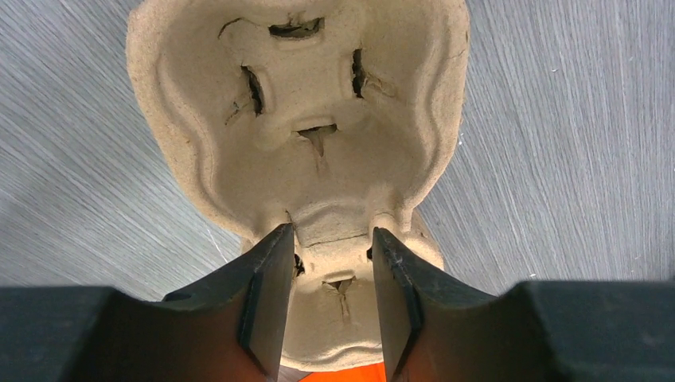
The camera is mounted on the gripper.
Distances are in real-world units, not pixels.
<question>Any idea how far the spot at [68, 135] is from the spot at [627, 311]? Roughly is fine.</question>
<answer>0.23 metres</answer>
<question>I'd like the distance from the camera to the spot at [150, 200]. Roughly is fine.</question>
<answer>0.21 metres</answer>
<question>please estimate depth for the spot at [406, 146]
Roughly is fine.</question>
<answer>0.14 metres</answer>
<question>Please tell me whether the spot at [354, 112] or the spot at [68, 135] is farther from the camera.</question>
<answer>the spot at [68, 135]</answer>
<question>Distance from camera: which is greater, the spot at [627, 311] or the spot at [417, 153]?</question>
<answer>the spot at [417, 153]</answer>
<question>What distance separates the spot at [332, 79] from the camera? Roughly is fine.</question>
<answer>0.15 metres</answer>
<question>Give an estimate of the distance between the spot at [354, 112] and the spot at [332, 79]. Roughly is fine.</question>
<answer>0.02 metres</answer>
